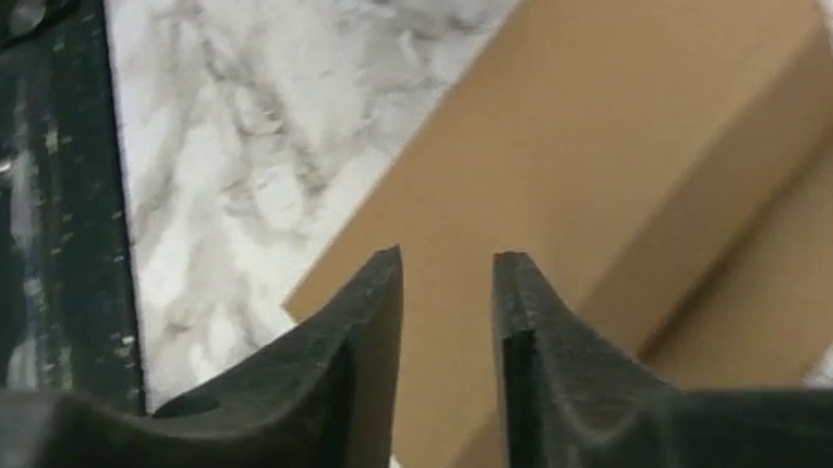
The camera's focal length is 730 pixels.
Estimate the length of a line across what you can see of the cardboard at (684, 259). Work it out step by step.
True span ≈ 14.8 cm
Edges: (458, 85), (814, 360)
Span in pixels = √((814 - 458)² + (360 - 85)²) = 450 px
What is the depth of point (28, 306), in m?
0.385
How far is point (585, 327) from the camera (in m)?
0.101
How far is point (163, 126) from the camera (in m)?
0.386
